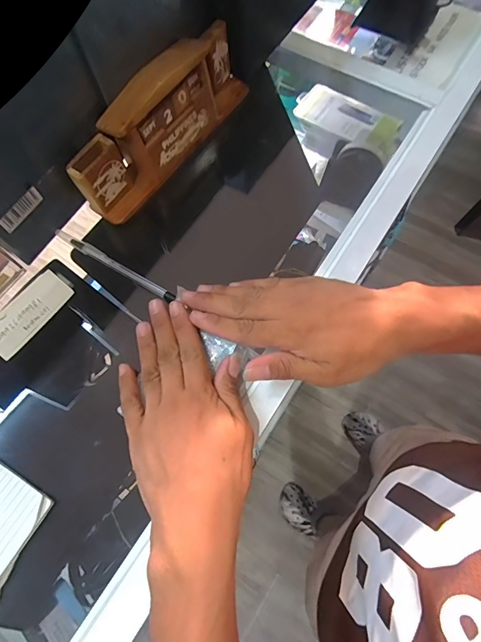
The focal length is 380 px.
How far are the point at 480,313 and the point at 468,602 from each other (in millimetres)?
195

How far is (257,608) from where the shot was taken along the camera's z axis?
114.8 centimetres

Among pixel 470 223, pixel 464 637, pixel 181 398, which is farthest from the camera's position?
pixel 470 223

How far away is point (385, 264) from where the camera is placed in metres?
1.515

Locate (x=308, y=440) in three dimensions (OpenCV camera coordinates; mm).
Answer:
(233, 409, 1306)

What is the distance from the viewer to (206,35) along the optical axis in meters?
0.402

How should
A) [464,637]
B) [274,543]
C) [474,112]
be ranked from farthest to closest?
[474,112], [274,543], [464,637]

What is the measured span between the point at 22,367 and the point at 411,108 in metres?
0.675

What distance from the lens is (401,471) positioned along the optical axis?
401mm

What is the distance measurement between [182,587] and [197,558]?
1.7 centimetres

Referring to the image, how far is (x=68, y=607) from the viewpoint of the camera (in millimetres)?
478

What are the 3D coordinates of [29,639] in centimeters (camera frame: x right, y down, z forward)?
(-26.1, 39.4, 47.2)

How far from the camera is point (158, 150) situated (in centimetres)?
39.4

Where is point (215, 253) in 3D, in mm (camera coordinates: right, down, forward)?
(-47, -127, 720)

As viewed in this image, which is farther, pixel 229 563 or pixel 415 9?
pixel 415 9

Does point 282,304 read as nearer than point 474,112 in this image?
Yes

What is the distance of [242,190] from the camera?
0.668 metres

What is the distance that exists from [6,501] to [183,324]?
0.199m

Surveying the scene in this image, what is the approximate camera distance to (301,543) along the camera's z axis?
3.851 ft

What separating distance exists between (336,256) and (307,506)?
1.011m

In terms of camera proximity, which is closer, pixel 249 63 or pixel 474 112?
pixel 249 63

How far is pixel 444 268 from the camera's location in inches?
62.66

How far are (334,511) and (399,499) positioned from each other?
895 millimetres
